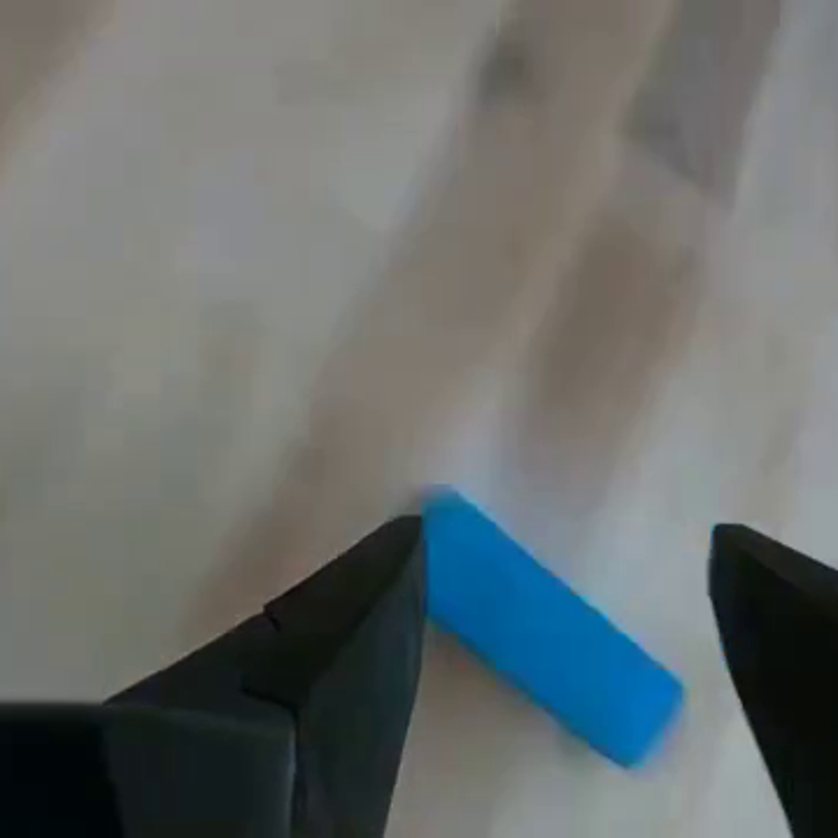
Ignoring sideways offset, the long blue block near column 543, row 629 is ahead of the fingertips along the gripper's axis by 4.9 centimetres.
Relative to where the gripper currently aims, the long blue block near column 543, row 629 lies 0.2 centimetres left and 4.8 centimetres down.
